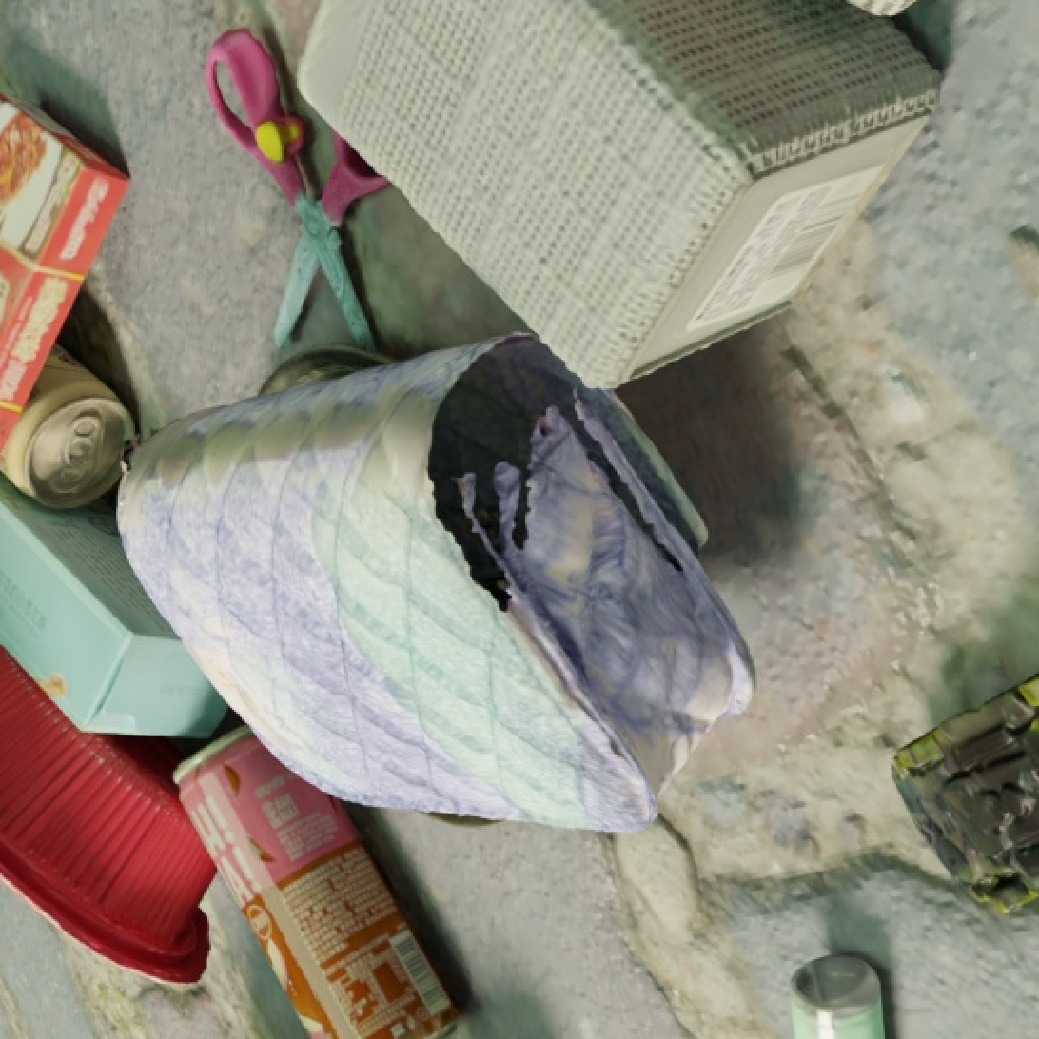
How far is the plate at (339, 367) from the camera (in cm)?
61.3
